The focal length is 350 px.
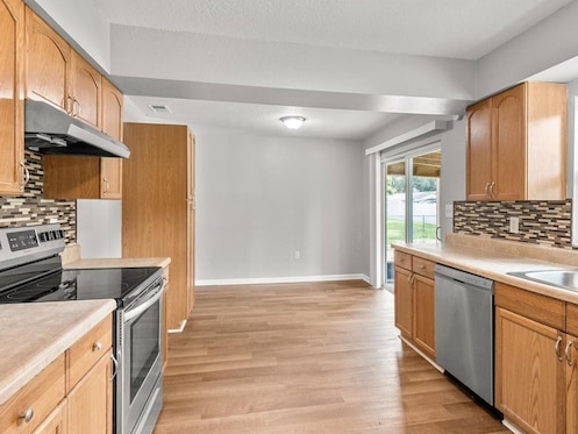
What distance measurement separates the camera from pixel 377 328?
3693 mm

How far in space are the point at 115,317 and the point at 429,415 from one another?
1908 mm

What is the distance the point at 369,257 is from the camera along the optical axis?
588 cm

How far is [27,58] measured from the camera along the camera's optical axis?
1562 mm

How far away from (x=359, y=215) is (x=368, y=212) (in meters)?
0.19

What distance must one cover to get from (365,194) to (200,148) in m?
2.79

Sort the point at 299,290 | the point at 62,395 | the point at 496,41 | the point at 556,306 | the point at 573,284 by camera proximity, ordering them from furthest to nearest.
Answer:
1. the point at 299,290
2. the point at 496,41
3. the point at 573,284
4. the point at 556,306
5. the point at 62,395

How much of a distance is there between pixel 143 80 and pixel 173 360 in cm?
221

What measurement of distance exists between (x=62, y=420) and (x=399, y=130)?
14.3 ft

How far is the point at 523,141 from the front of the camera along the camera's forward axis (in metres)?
2.33

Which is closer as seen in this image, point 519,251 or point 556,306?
point 556,306

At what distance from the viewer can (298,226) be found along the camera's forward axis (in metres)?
5.87

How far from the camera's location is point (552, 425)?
5.42 ft

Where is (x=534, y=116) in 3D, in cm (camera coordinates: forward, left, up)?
(233, -169, 69)

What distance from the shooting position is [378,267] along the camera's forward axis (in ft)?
18.2

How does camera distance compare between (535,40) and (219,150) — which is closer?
(535,40)

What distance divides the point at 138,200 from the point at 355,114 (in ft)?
8.68

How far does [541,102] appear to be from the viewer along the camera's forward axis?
2.34 m

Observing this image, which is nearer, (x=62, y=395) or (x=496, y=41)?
(x=62, y=395)

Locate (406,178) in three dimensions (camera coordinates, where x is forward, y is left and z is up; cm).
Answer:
(481, -164, 53)

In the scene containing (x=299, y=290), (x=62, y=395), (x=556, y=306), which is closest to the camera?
(x=62, y=395)

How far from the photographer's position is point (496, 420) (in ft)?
6.85

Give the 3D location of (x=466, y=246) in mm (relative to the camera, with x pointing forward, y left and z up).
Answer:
(3177, -1647, -267)
